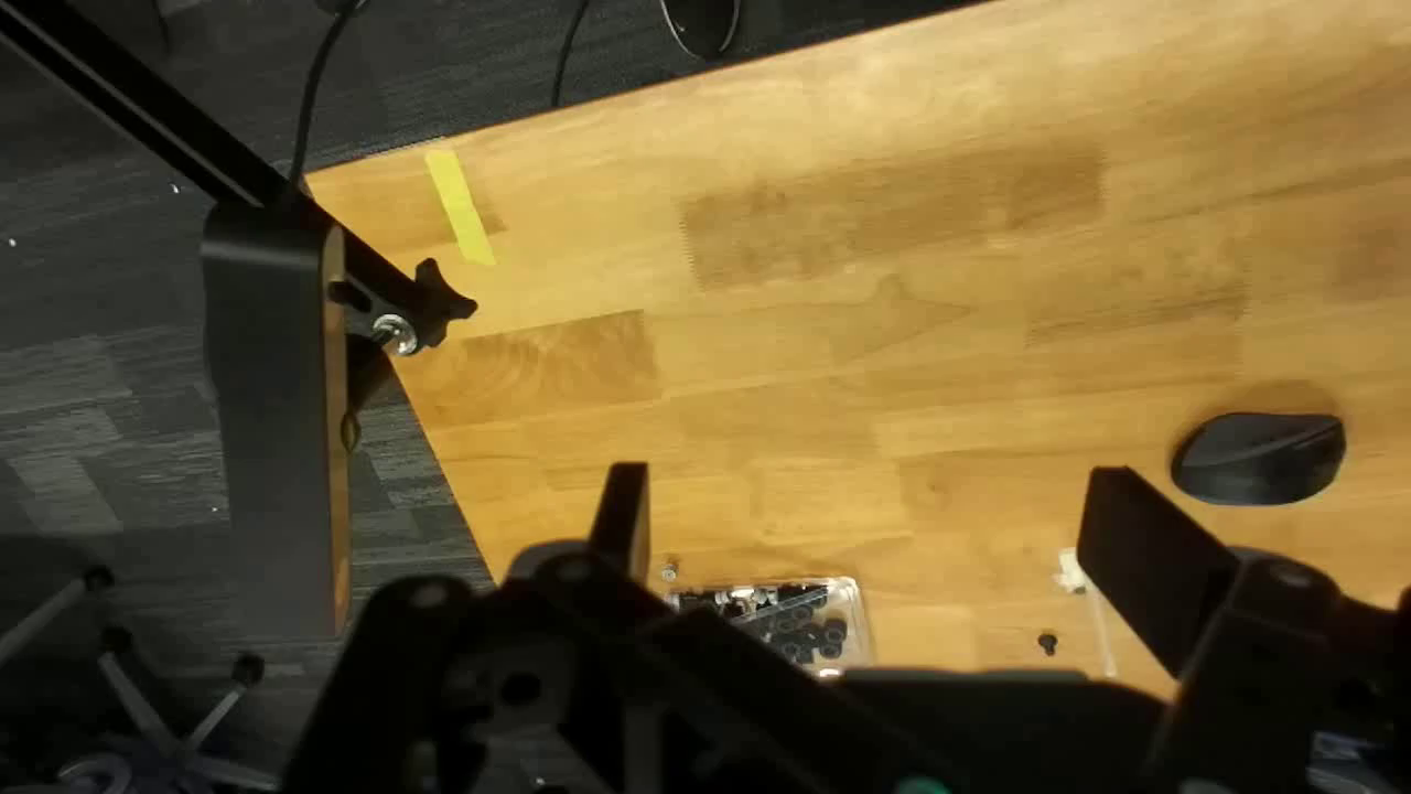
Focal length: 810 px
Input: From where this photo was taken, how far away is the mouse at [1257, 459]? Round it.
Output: Roughly 21 inches
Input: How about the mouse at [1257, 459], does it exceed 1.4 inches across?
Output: Yes
